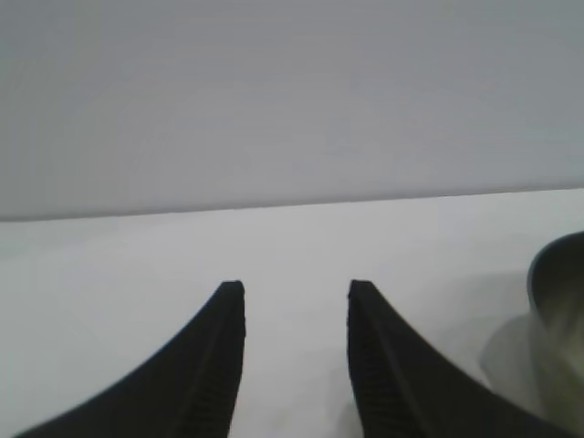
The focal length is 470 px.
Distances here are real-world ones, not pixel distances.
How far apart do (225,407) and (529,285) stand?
9.97 inches

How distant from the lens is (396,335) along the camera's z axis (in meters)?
0.092

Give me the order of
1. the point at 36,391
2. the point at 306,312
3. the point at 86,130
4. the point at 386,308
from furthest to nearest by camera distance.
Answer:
the point at 86,130 > the point at 306,312 > the point at 36,391 > the point at 386,308

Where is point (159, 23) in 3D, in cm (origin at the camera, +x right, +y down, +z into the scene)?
(-12.4, -16.4, 42.3)

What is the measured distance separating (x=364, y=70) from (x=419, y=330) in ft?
0.865

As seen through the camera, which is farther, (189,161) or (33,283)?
(189,161)

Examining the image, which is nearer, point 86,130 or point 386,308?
point 386,308

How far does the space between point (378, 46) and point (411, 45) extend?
36mm

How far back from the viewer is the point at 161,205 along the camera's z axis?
52.6 cm

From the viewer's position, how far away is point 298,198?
21.91 inches

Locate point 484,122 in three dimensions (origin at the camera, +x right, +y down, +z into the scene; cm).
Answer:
(21.5, -9.7, 54.8)

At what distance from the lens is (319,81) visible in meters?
0.482

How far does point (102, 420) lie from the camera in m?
0.063

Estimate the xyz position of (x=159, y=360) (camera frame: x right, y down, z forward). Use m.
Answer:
(-0.024, 0.027, 0.083)

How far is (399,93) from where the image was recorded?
1.664 ft

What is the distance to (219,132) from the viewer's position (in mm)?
493

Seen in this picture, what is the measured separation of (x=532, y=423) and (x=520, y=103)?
1.799 feet

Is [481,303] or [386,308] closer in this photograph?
[386,308]

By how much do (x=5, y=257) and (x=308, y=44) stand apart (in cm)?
34.8

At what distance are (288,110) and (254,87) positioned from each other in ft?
0.146

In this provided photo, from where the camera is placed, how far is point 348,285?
417 mm

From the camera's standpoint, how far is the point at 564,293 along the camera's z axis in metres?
0.329

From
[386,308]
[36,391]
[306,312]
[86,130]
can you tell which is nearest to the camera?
[386,308]
